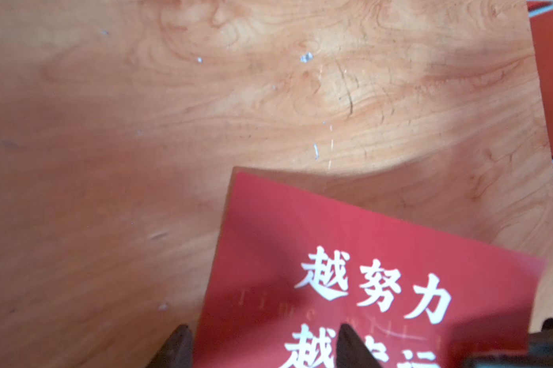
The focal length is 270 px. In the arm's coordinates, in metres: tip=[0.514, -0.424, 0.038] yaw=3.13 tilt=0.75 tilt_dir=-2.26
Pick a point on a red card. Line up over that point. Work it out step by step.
Red card: at (317, 263)
Where the gripper would land: (245, 329)
Gap right in the picture ≈ 0.035 m
Gap up in the picture ≈ 0.021 m
Picture right, in the arm's axes = (cos(yaw), sin(yaw)) = (cos(3.13), sin(3.13)) = (-1.000, 0.012)
Picture up, in the arm's axes = (-sin(yaw), cos(yaw)) = (-0.012, -1.000)
Move = gap right * picture right + gap up * picture up = 0.035 * (-1.000, 0.012) + 0.021 * (-0.012, -1.000) = (-0.035, -0.021) m
Target = tip + move = (0.514, -0.424) + (-0.035, -0.021) = (0.479, -0.445) m
Length of the move = sqrt((-0.035)^2 + (-0.021)^2) = 0.041 m
Lined up already (within 0.02 m)? 0.041 >= 0.02, so no
